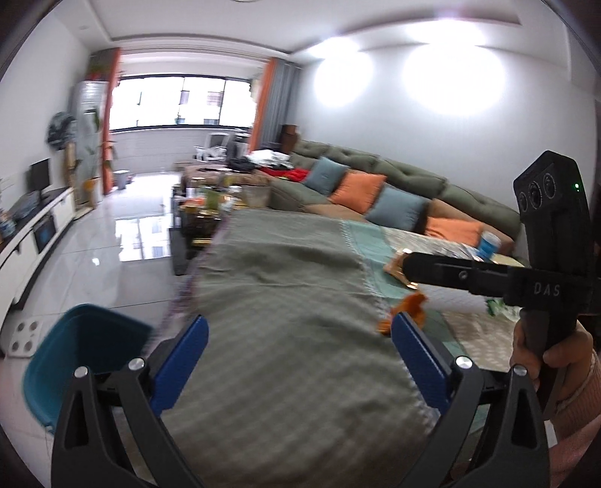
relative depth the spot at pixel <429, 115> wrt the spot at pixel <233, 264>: 1.31 m
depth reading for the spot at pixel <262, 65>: 3.05 m
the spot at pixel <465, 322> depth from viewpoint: 0.24 m
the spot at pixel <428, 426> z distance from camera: 0.12 m
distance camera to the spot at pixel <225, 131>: 4.01 m
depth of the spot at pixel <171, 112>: 3.34 m
